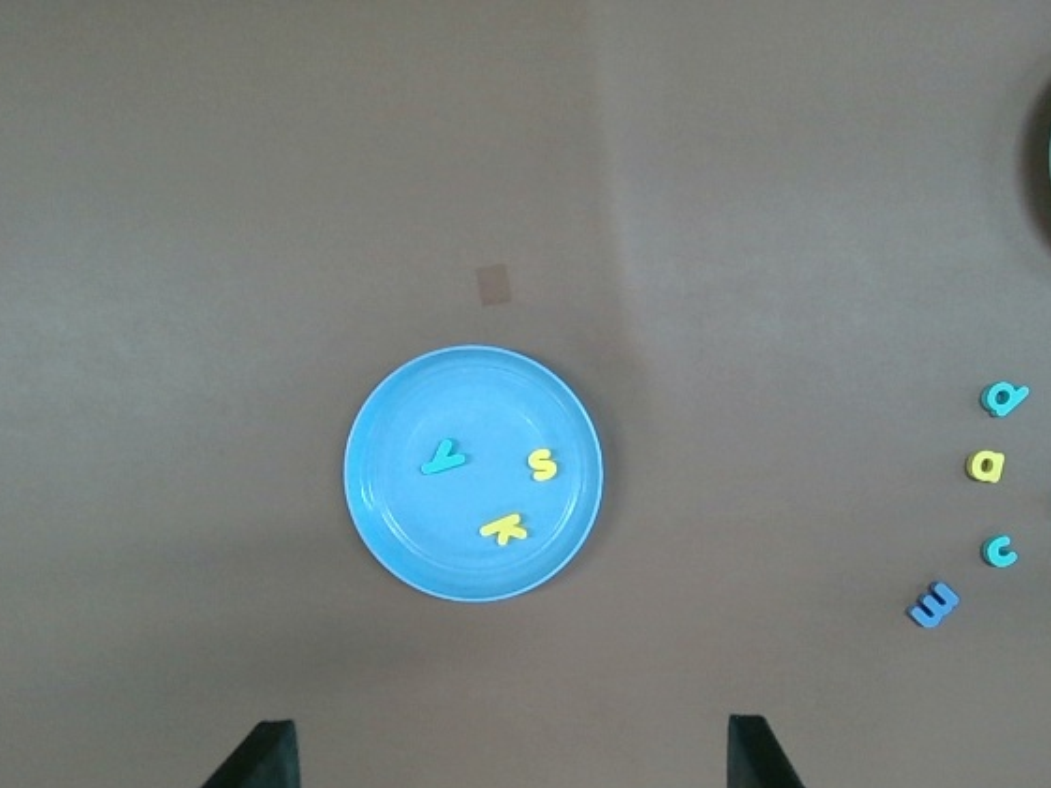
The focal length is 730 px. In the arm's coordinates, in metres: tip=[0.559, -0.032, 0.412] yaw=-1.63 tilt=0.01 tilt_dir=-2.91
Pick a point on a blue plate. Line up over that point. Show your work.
Blue plate: pixel (474, 453)
Where the gripper would land: (548, 483)
Gap right in the picture ~ -0.058 m
Gap up in the picture ~ 0.025 m
Picture right, in the arm's axes = (cos(yaw), sin(yaw)) = (cos(-1.63), sin(-1.63)) = (-0.059, -0.998)
Picture up, in the arm's axes = (-sin(yaw), cos(yaw)) = (0.998, -0.059)
Move = gap right * picture right + gap up * picture up = -0.058 * (-0.059, -0.998) + 0.025 * (0.998, -0.059) = (0.028, 0.056) m
Goal = tip + move = (0.559, -0.032) + (0.028, 0.056) = (0.587, 0.024) m
Distance to move = sqrt(0.028**2 + 0.056**2) = 0.063 m
Lined up before moving (within 0.02 m)? 0.063 >= 0.02, so no
